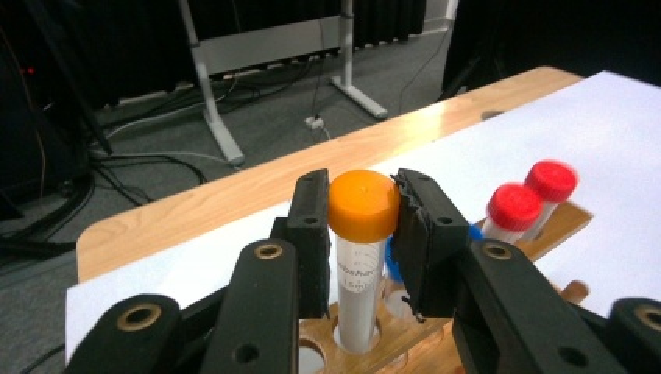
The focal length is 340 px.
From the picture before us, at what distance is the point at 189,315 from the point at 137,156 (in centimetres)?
166.3

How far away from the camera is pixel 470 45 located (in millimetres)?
1436

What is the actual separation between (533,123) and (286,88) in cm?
167.8

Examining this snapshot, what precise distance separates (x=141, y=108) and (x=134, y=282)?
5.956ft

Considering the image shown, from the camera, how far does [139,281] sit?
10.81 inches

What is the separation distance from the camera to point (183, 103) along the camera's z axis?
1824 mm

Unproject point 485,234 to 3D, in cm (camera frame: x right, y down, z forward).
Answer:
(7.7, 2.3, 16.7)

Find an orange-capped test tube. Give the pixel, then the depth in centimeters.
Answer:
(362, 204), 8.5 centimeters

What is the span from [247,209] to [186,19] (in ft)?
4.13

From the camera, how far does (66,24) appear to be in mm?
1487

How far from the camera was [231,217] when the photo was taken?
1.166 feet

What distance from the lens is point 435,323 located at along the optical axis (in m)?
0.16

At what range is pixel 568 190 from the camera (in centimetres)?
16.2

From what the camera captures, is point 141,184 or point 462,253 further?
point 141,184

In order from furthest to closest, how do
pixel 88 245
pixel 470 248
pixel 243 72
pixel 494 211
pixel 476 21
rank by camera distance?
pixel 243 72 → pixel 476 21 → pixel 88 245 → pixel 494 211 → pixel 470 248

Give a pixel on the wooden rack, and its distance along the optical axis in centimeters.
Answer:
(406, 346), 15.2 centimeters

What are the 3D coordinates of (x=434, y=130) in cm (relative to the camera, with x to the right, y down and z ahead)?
(14.7, -8.2, 48.0)

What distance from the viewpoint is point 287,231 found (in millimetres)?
74

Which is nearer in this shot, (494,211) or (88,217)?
(494,211)
